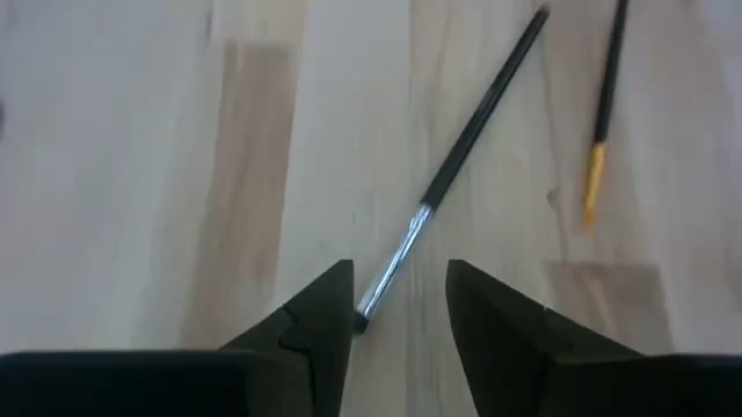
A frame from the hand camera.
Which side of the silver ferrule at [400, 253] needs a block so the yellow ferrule at [596, 172] can't slide sideways into it, right or left, from the camera's view? Right.
Suppose the camera were aimed squarely at the yellow ferrule at [596, 172]. Which way, left or right, should it pan to center the silver ferrule at [400, 253]? Left.
